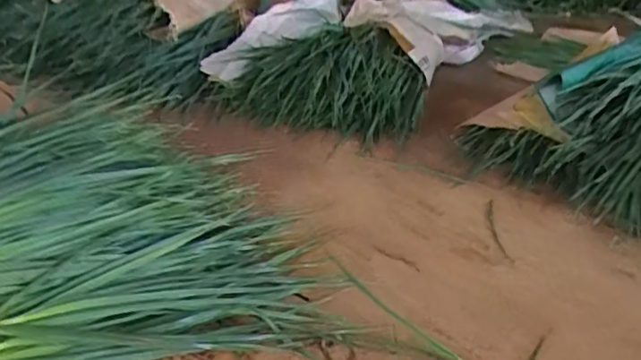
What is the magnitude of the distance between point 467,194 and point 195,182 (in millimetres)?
542

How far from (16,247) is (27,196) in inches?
3.56

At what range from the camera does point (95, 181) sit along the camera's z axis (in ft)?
2.933

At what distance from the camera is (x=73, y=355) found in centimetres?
69.8

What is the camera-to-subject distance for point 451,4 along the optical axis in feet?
8.496

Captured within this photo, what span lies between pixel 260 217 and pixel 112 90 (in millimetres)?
467

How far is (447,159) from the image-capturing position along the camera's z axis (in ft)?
4.252

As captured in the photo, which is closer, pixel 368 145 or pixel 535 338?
pixel 535 338

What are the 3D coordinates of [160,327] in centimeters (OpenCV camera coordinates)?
(-20.7, 19.1, 74.9)

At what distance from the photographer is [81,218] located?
841 mm

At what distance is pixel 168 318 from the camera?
0.760 metres

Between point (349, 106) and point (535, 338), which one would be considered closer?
point (535, 338)

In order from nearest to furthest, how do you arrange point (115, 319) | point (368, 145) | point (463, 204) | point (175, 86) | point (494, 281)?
point (115, 319)
point (494, 281)
point (463, 204)
point (368, 145)
point (175, 86)

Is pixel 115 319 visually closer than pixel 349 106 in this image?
Yes

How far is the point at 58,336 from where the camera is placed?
0.697m

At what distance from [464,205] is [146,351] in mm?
660

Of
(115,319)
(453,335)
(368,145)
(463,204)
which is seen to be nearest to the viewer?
(115,319)

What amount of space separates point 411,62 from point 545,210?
20.41 inches

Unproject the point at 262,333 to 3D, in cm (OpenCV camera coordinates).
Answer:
(-7.8, 20.8, 78.3)

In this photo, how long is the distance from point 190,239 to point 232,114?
2.294 ft

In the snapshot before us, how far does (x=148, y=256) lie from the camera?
838 mm

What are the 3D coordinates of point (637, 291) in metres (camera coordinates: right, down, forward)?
(0.491, 0.172, 0.894)

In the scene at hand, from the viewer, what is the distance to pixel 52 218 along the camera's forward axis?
83.5cm
